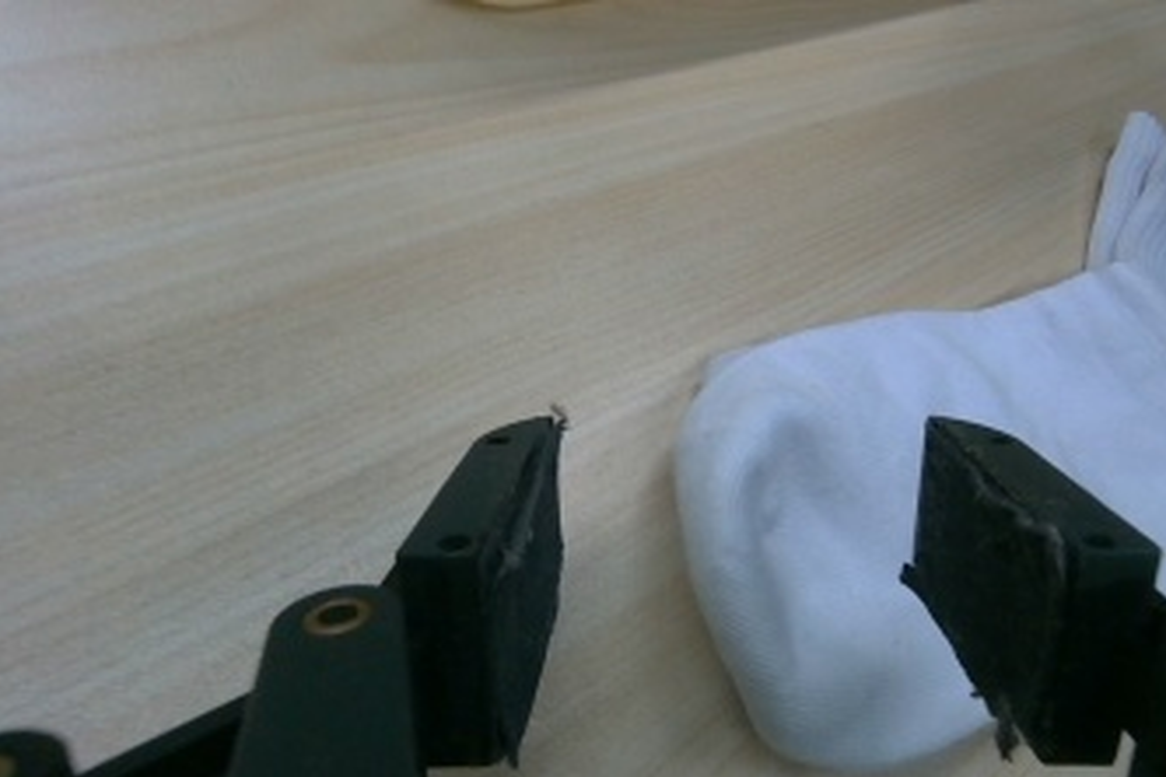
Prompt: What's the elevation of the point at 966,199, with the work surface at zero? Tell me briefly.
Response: Its height is 0.0 cm.

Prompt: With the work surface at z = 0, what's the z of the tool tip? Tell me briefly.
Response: The drop is 2.6 cm.

